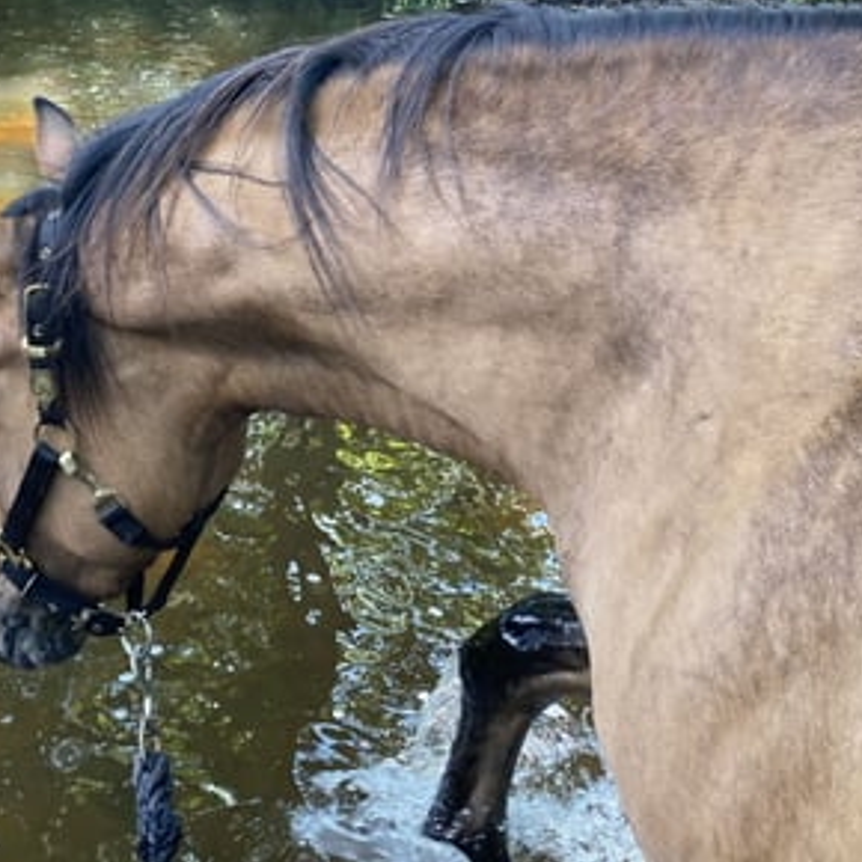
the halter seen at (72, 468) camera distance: 1.97 m
